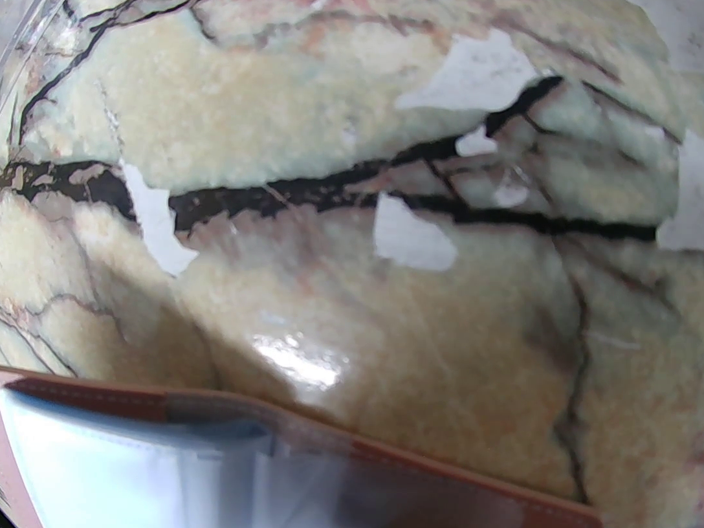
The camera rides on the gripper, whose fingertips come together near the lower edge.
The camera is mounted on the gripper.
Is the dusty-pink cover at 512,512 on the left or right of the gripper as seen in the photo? right
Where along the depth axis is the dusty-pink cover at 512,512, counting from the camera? 7.6 centimeters
